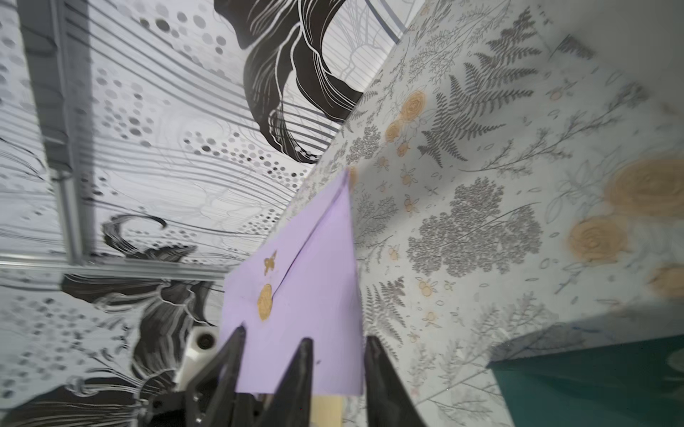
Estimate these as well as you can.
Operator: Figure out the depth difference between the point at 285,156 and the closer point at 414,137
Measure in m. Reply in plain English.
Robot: by 0.227 m
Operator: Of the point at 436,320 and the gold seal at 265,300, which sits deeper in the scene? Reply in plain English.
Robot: Farther: the point at 436,320
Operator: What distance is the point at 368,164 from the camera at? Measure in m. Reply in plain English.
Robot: Looks like 0.385 m.
